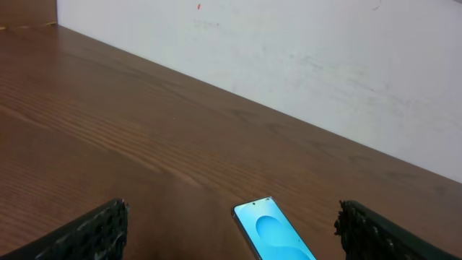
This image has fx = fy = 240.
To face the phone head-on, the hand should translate 52 millimetres right and 168 millimetres down.
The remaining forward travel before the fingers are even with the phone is 118 millimetres.
